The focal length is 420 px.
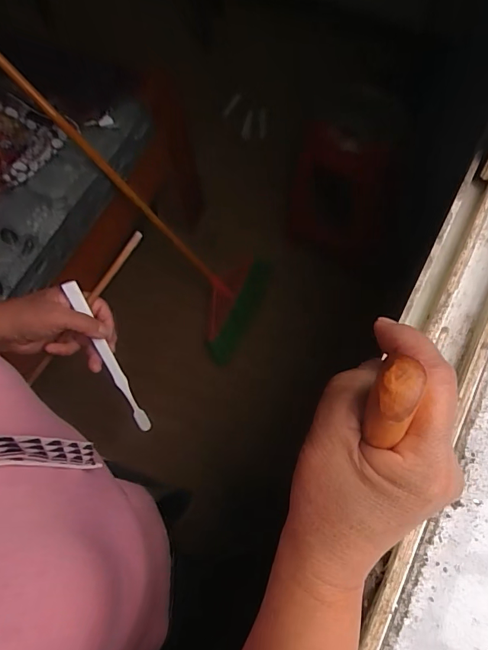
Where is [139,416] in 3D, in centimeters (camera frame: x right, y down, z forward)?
(-12.5, 12.2, 53.3)

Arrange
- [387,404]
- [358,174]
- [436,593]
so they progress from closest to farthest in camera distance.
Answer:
1. [387,404]
2. [436,593]
3. [358,174]

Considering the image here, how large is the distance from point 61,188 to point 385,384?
1160 millimetres

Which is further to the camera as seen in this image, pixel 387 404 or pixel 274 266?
pixel 274 266

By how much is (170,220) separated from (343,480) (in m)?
1.344

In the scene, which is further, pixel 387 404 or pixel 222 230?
pixel 222 230

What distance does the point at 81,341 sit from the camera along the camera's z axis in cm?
52.4

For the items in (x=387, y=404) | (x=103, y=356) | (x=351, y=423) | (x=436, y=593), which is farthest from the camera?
(x=103, y=356)

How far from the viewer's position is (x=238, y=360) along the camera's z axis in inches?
61.04

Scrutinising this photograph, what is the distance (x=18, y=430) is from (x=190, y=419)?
1259mm

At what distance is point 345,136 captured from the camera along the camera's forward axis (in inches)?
52.62

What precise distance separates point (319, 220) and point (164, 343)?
2.257ft

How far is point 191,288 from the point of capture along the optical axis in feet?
4.992

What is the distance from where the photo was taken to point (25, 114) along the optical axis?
4.190ft

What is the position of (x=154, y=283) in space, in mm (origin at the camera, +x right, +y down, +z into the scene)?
(-280, -104, 1557)

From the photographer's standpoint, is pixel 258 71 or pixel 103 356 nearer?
pixel 103 356

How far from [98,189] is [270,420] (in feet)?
2.686

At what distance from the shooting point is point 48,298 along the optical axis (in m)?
0.479

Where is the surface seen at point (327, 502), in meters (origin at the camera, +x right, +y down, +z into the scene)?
(0.034, 0.072, 0.152)

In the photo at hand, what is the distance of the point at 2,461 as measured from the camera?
0.248 m

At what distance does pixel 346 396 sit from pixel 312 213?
1.377 meters

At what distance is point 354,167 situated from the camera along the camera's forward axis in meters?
1.345

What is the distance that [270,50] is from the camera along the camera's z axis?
178.3cm
